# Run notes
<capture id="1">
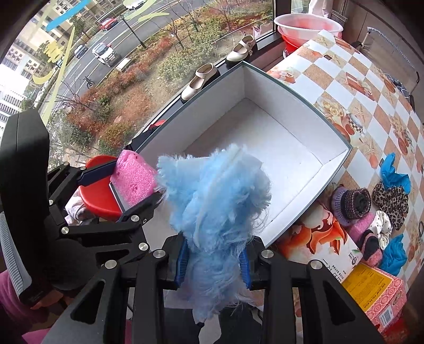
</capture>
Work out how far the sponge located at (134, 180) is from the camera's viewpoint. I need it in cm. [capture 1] Around 16.1 cm.
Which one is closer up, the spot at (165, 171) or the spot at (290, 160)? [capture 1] The spot at (165, 171), it seems.
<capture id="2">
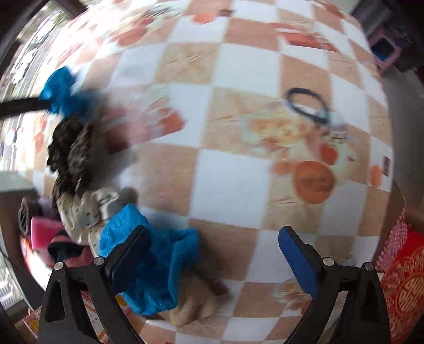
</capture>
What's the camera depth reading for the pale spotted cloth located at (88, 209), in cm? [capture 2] That's 13.4 cm.
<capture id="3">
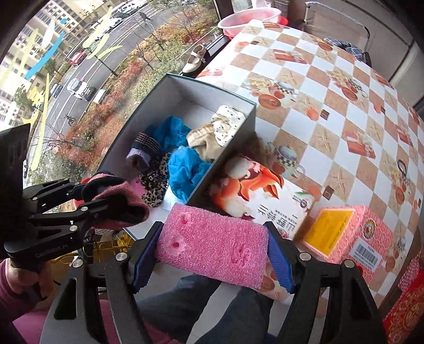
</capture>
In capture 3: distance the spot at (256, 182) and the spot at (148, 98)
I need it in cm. Roughly 26.4 cm.
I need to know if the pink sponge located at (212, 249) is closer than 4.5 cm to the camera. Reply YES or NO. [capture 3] NO
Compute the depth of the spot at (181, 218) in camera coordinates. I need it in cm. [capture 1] Its depth is about 9.6 cm.
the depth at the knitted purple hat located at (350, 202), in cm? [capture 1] Looks like 17.4 cm.
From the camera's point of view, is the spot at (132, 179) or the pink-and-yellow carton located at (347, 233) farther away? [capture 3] Farther: the spot at (132, 179)
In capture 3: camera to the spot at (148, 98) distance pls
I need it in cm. It's about 28.3 cm away.
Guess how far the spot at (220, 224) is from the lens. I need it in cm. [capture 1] I'd say 8.3 cm.
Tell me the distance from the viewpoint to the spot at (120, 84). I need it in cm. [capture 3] I'd estimate 147.1 cm.
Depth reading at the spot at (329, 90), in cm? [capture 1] 25.9 cm from the camera.
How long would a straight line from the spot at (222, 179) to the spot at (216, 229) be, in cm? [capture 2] Estimated: 4.9 cm.
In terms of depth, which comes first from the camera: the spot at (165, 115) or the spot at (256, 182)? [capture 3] It's the spot at (256, 182).
